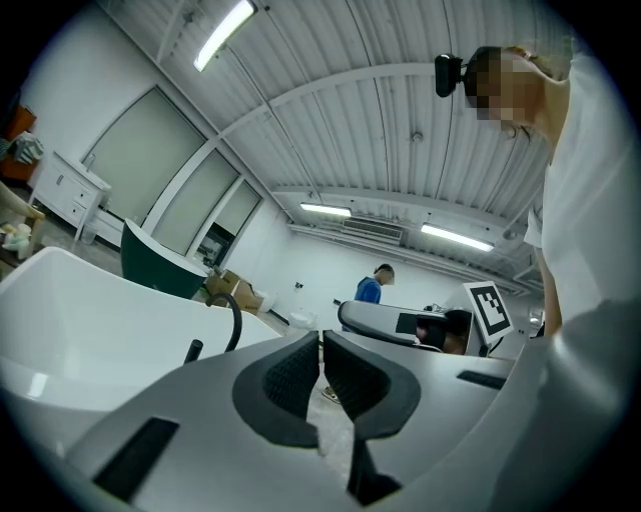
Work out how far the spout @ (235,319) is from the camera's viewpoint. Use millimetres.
~386 millimetres
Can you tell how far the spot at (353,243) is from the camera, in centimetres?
~385.6 centimetres
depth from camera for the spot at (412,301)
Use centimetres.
~284.9 centimetres
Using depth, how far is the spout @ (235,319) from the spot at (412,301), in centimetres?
~339.6 centimetres
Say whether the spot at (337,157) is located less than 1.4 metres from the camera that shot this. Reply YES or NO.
NO
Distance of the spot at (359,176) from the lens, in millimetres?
~2240 millimetres
